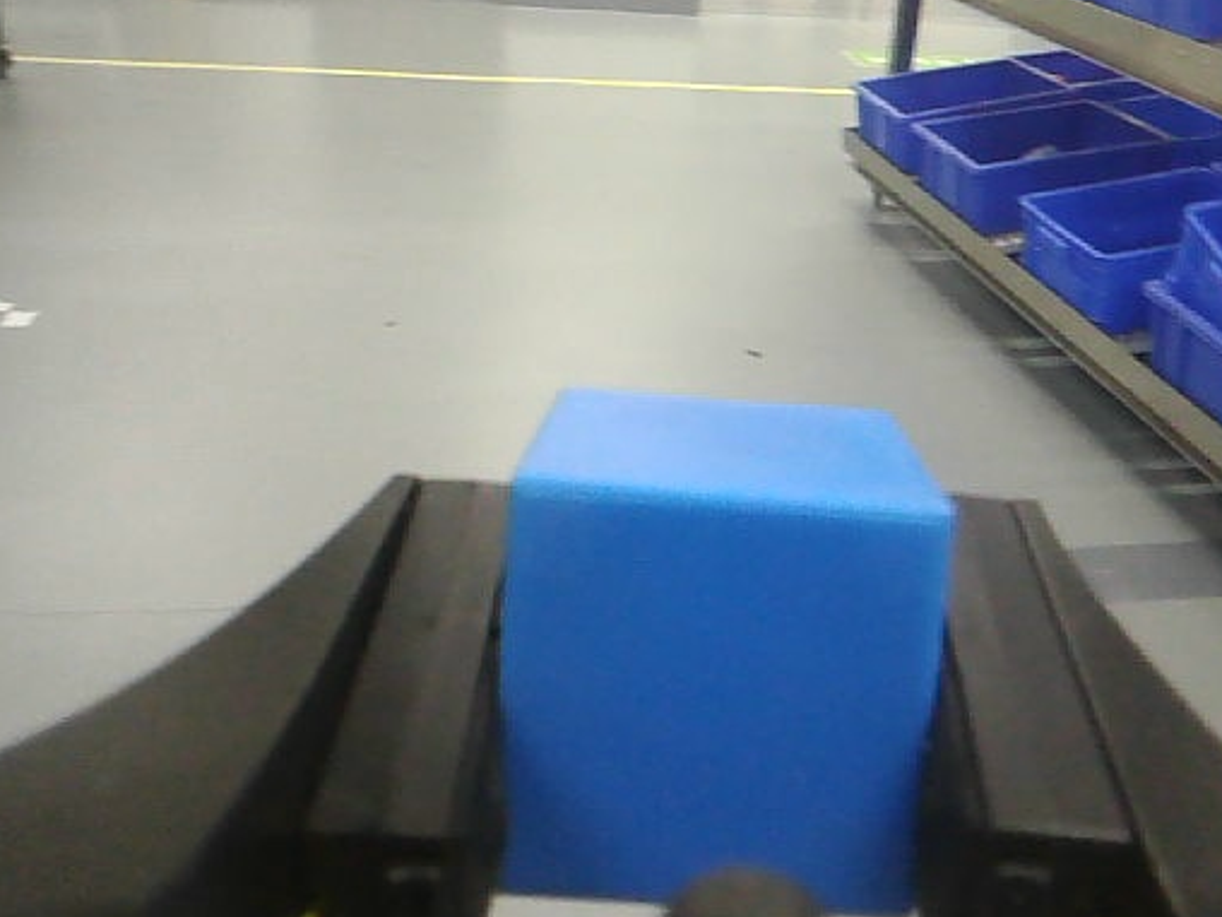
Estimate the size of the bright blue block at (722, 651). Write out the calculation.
Physical span ≈ 4.0 cm
Endpoints: (709, 870), (738, 404)
Apparent span = √((738 - 709)² + (870 - 404)²) = 467 px
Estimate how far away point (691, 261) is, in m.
2.778
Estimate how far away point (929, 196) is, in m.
2.647
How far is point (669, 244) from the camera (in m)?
2.865
